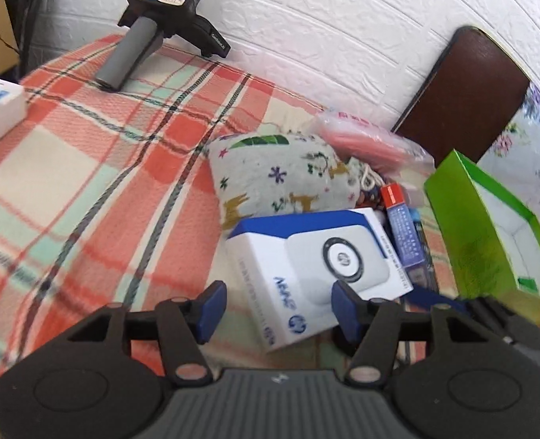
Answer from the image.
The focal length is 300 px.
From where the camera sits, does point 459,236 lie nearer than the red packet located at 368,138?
No.
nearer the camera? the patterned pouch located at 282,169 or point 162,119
patterned pouch located at 282,169
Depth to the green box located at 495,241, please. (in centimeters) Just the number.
22.7
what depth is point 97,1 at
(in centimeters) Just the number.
32.4
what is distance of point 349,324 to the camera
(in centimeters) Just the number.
10.3
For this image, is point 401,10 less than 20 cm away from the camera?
No.
